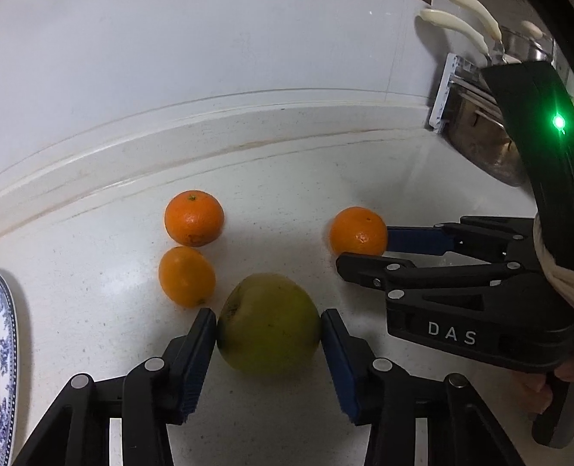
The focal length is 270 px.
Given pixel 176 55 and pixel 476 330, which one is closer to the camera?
pixel 476 330

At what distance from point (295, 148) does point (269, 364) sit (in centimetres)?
25.2

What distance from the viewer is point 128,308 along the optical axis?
138 millimetres

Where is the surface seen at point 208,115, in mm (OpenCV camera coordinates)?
(-78, -122, 245)

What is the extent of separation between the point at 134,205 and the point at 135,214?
0.01 meters

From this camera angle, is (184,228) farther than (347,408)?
Yes

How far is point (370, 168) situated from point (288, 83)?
0.446 ft

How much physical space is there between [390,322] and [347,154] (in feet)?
0.81

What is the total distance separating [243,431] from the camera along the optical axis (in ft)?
0.32

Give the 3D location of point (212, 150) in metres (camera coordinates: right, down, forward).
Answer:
(-0.078, -0.089, 0.266)

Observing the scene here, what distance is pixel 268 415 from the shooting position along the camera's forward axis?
10.7cm

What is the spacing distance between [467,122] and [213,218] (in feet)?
1.43

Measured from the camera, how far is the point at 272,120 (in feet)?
0.92

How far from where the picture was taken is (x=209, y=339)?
101mm

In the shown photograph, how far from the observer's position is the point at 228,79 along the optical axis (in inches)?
9.34

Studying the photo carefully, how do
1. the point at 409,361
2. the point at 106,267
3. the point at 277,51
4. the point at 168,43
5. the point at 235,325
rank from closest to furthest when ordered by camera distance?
1. the point at 235,325
2. the point at 409,361
3. the point at 106,267
4. the point at 168,43
5. the point at 277,51

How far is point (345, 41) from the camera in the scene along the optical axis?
0.27 meters

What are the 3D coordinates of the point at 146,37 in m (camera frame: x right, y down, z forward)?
(-0.120, -0.178, 0.163)

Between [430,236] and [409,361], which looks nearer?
[409,361]

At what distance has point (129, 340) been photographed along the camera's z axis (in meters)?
0.12

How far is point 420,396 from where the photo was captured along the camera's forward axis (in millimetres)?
62

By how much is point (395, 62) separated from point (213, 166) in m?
0.32

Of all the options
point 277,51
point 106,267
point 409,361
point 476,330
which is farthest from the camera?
point 277,51
